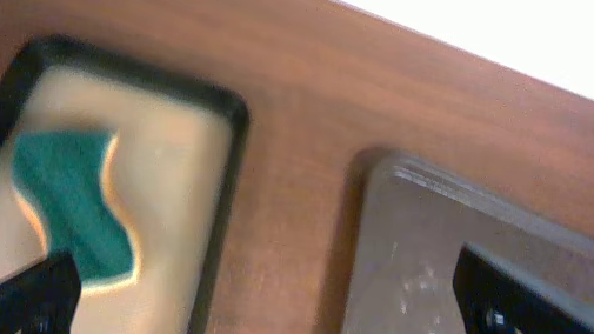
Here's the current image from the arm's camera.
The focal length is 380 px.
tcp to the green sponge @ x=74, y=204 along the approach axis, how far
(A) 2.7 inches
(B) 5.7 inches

B

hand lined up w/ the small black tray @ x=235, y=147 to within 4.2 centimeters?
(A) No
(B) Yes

A

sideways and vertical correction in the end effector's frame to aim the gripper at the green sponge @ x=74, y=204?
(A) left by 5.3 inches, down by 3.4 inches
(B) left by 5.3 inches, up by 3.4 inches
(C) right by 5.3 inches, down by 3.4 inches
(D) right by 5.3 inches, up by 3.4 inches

A

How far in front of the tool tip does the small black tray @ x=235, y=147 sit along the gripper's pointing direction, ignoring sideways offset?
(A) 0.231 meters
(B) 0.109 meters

A

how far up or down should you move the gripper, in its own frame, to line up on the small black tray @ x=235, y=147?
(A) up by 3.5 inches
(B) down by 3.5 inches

B

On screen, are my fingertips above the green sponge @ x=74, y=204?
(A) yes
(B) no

B

